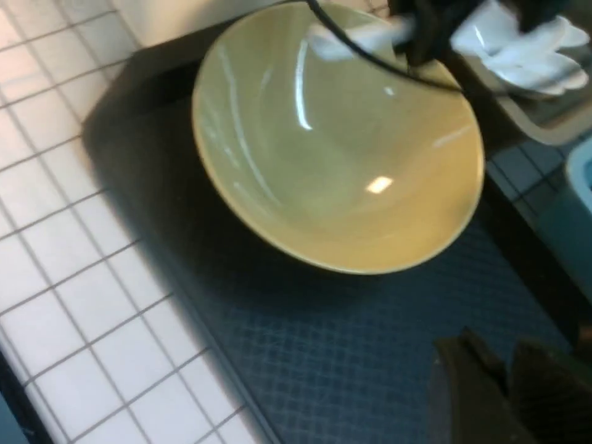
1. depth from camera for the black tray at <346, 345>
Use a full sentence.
The estimated depth of the black tray at <346, 345> from the camera is 16.6 in.
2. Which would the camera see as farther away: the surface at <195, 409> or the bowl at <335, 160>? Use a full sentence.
Of the surface at <195, 409> and the bowl at <335, 160>, the more remote from the camera is the bowl at <335, 160>.
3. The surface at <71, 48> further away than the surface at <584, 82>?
no
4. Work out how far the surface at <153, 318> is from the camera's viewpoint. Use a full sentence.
The camera's distance to the surface at <153, 318> comes out to 15.3 in.
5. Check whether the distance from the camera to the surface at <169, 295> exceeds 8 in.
yes
